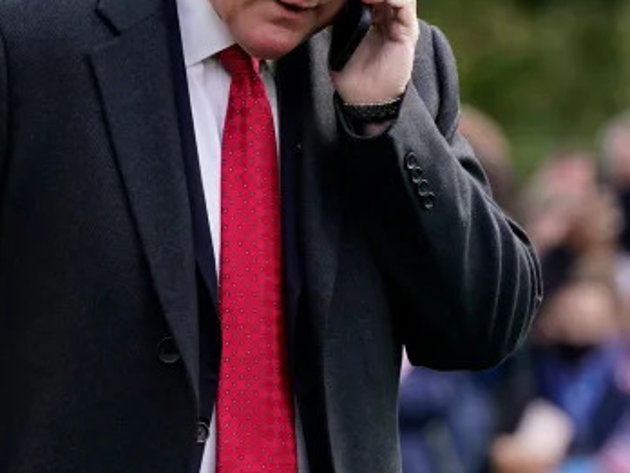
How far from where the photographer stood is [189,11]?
920 cm

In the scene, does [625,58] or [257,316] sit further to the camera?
[625,58]

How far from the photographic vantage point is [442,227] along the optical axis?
8.96m

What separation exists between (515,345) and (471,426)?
34.2 feet

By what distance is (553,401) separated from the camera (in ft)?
68.1

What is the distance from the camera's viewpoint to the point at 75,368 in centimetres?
870

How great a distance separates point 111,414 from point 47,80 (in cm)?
55

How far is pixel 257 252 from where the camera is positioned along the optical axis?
8.98 meters

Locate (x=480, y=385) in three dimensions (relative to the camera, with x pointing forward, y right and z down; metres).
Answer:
(20.47, 0.55, 0.49)

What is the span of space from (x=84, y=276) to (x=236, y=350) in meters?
0.28

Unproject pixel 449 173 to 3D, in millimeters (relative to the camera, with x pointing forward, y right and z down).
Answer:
(9057, 199, -93)

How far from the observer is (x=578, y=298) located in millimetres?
20593

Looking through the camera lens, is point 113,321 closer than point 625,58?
Yes

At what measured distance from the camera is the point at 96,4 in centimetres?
915

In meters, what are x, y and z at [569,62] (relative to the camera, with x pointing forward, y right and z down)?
(36.70, 1.52, -1.04)

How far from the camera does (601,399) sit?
68.7 ft

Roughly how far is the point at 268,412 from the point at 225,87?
583mm

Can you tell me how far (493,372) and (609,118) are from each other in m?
16.2

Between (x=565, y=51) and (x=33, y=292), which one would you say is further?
(x=565, y=51)

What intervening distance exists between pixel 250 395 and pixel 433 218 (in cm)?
38

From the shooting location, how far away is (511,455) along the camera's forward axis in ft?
65.7
